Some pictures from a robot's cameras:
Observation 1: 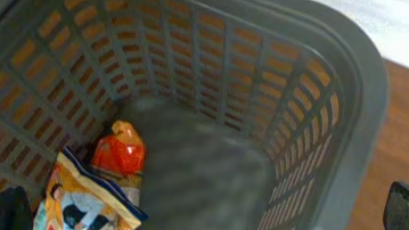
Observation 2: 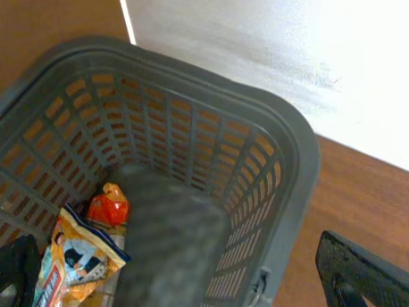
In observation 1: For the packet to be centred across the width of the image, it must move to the right.
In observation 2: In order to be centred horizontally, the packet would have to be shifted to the right.
